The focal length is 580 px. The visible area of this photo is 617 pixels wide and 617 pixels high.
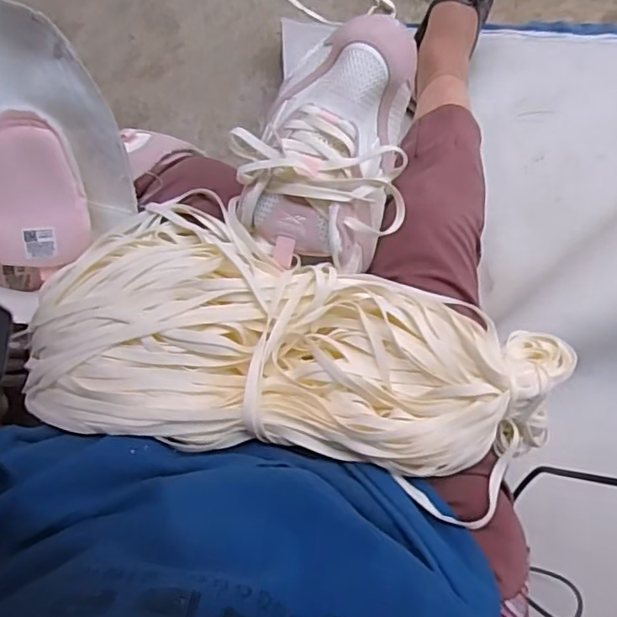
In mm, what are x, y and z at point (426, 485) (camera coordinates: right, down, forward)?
(85, 128, 427)

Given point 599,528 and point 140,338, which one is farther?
point 599,528

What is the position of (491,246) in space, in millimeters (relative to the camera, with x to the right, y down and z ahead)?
(257, -87, 837)

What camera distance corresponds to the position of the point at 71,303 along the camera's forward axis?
0.43 m

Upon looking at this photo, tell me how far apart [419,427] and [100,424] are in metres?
0.22

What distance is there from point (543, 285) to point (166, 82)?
0.62 meters

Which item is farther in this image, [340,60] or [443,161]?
[443,161]

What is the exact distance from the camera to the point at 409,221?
20.24 inches

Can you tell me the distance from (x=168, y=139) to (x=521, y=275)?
20.01 inches

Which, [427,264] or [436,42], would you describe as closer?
[427,264]

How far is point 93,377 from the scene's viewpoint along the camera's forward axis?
0.40 m

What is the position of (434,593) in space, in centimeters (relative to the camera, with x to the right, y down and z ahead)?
(7.0, 15.9, 33.2)

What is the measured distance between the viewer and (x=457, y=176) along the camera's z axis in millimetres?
577

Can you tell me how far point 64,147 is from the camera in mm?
463

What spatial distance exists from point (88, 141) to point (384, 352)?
0.960 ft

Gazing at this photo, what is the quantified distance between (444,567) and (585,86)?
76.6cm

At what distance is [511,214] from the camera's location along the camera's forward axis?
839 mm

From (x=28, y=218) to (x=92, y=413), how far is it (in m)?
0.18

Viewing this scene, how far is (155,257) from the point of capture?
0.44m

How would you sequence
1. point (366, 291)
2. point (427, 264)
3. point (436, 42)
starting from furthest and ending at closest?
point (436, 42)
point (427, 264)
point (366, 291)

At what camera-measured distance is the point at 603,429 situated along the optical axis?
78.9 cm

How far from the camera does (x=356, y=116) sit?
0.47 meters

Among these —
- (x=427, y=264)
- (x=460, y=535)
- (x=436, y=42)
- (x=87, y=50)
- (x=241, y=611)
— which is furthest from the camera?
(x=87, y=50)
